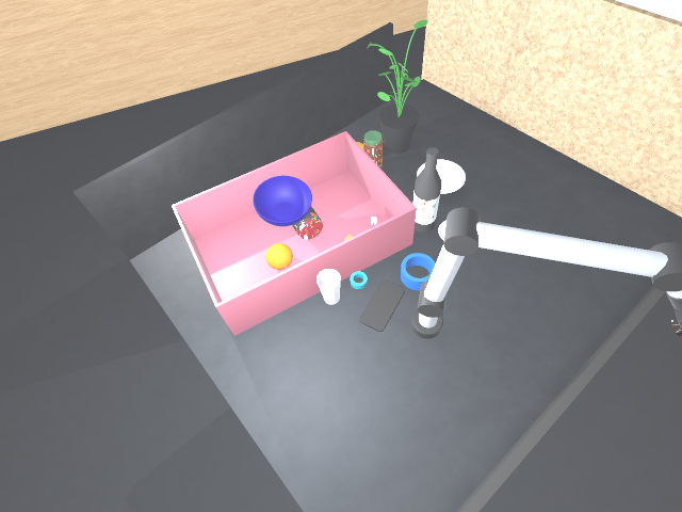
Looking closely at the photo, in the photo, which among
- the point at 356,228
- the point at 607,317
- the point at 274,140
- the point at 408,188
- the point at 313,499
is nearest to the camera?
the point at 313,499

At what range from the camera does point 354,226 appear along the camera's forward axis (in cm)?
138.1

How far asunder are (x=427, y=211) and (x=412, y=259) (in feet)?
0.497

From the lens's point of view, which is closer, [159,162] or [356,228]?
[356,228]

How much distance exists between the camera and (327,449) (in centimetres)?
100.3

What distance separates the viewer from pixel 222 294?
4.156 feet

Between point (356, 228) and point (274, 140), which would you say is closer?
point (356, 228)

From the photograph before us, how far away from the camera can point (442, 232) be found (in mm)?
1336

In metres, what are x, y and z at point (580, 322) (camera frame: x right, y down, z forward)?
(0.643, 0.179, 1.140)

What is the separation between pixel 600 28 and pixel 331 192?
2.989 ft

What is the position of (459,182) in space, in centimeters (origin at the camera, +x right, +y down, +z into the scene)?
(40.3, -24.8, 144.0)

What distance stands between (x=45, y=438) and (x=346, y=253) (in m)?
1.820

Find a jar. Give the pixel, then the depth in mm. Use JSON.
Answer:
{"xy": [374, 146], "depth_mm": 1412}

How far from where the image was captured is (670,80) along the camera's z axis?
3.703ft

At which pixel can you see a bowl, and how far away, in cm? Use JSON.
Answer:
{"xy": [282, 201], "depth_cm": 133.6}

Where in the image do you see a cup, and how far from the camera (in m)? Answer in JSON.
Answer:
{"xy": [329, 281], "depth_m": 1.209}

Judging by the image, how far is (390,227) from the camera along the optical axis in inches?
46.99

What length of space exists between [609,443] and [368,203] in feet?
4.827

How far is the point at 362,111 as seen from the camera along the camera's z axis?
2.015m

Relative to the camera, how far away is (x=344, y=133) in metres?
1.395
